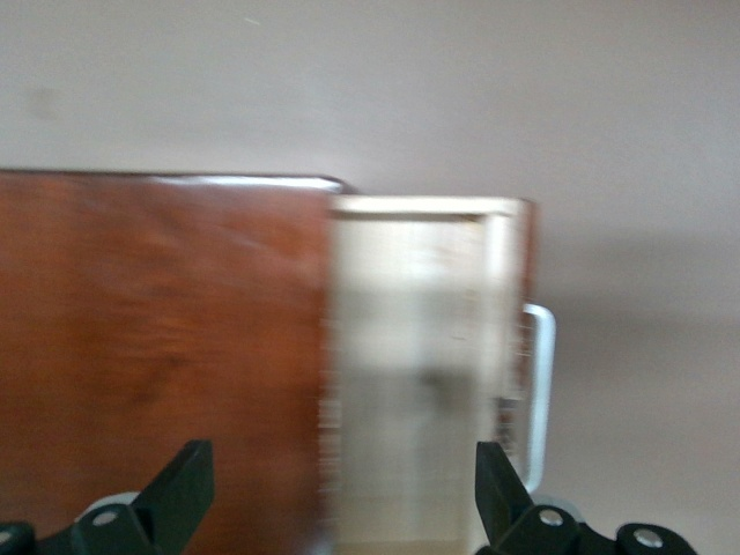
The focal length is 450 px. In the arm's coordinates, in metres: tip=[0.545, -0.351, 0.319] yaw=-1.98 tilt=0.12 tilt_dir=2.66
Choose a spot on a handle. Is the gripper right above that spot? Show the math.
Handle: pixel (544, 341)
Where the gripper would land: (363, 305)
Gap right in the image: about 0.197 m
Gap up in the image: about -0.077 m
Image right, in the arm's axes = (cos(yaw), sin(yaw)) = (cos(-1.98), sin(-1.98)) = (-0.398, -0.917)
Image up, in the arm's axes = (-sin(yaw), cos(yaw)) = (0.917, -0.398)
Move = gap right * image right + gap up * image up = 0.197 * (-0.398, -0.917) + (-0.077) * (0.917, -0.398) = (-0.149, -0.150) m
Target = tip + move = (0.545, -0.351) + (-0.149, -0.150) = (0.396, -0.501) m
Length of the move = sqrt((-0.149)^2 + (-0.150)^2) = 0.211 m
Lined up (within 0.02 m)? 0.211 >= 0.02, so no
